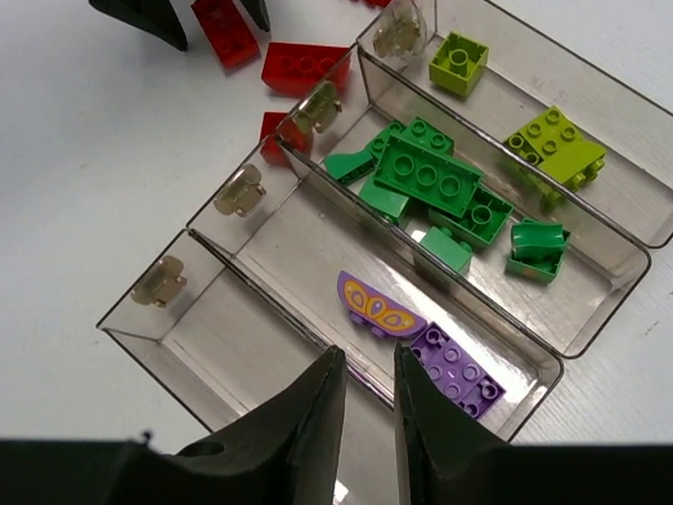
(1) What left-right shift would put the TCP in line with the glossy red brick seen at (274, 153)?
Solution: It comes to 0.070 m to the left.
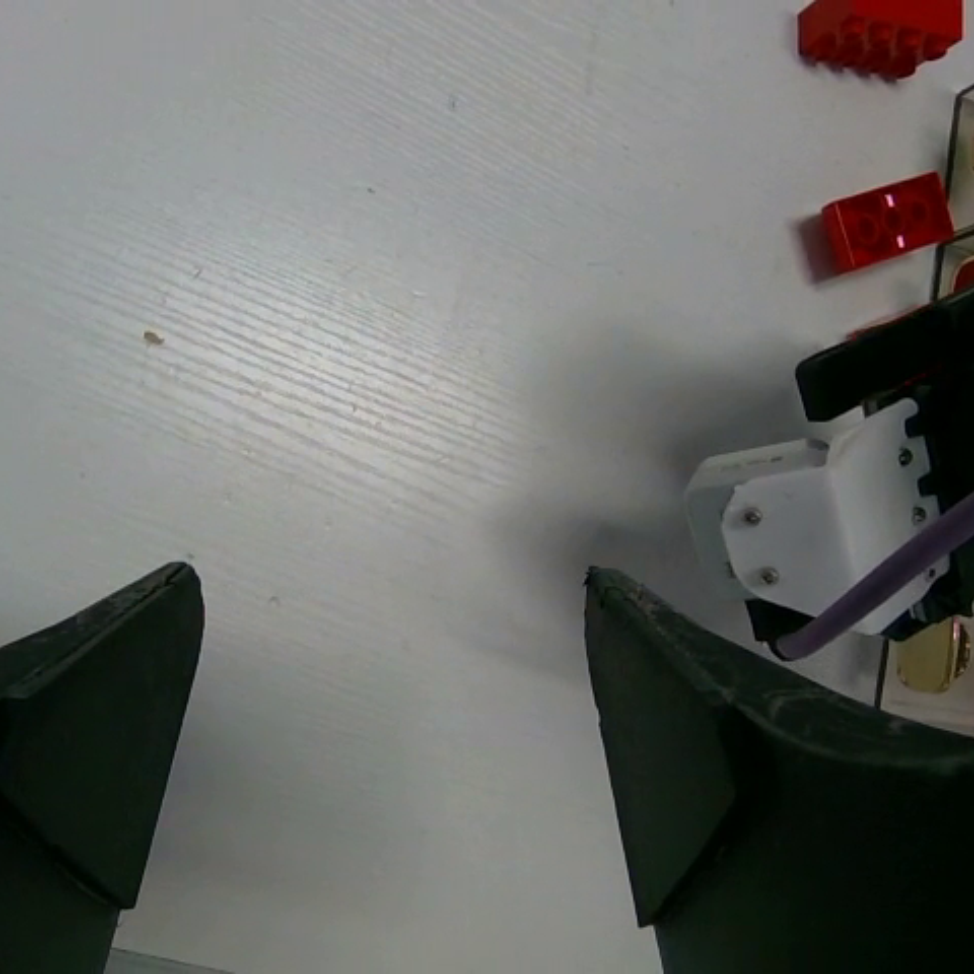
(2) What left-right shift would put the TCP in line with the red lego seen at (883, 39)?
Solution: It comes to 0.210 m to the right.
